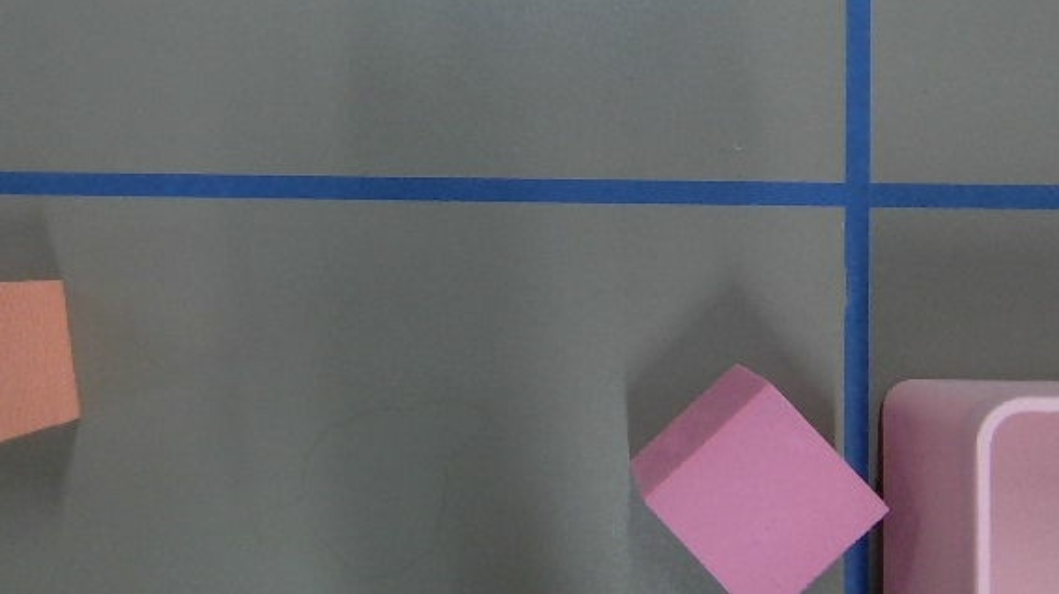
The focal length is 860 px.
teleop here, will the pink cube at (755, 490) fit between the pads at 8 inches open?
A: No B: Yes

B

